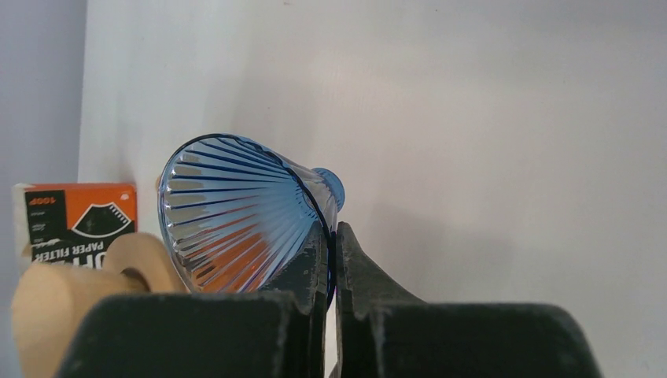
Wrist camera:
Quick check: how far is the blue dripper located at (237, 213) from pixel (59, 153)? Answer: 69.0 cm
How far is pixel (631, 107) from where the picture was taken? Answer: 22.9 cm
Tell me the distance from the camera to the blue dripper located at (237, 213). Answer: 18.1 cm
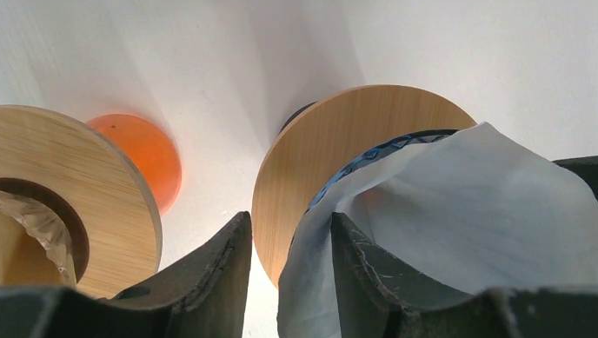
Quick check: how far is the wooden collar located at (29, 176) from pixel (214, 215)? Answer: 17.1 cm
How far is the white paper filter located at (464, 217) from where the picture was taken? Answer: 14.3 cm
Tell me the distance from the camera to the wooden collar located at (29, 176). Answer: 15.4 cm
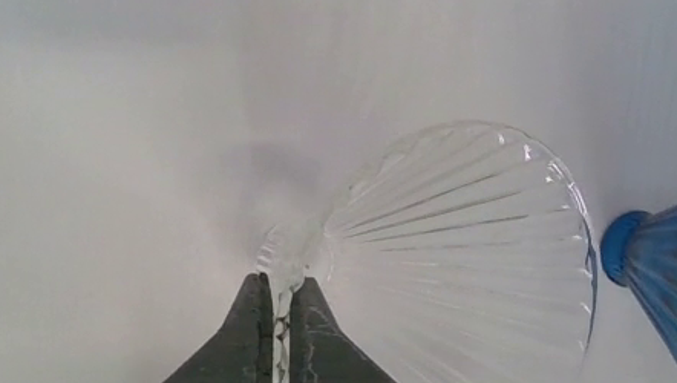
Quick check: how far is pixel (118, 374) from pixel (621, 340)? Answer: 20.0 cm
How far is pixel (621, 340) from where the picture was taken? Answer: 27.8 cm
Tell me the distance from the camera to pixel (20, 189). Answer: 19.7 cm
